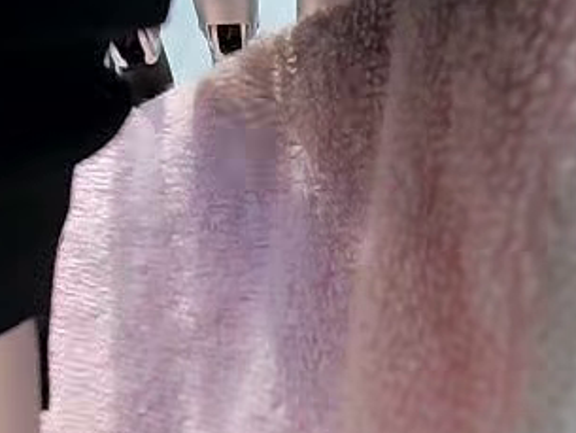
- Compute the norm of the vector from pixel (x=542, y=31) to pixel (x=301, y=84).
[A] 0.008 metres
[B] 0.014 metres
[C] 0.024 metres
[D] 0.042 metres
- [D] 0.042 metres
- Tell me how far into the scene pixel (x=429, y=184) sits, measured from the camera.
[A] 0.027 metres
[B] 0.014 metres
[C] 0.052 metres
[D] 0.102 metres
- [D] 0.102 metres
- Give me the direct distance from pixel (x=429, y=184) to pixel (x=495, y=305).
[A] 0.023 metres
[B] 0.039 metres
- [A] 0.023 metres
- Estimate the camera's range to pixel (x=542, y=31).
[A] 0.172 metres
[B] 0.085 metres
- [B] 0.085 metres
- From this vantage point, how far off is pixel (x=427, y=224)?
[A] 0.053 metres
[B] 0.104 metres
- [B] 0.104 metres
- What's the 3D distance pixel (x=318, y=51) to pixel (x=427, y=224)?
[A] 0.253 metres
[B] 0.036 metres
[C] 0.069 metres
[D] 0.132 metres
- [B] 0.036 metres
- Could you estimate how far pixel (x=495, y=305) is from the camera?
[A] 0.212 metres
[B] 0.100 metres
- [B] 0.100 metres
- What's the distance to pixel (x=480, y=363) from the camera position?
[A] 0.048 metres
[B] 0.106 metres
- [B] 0.106 metres
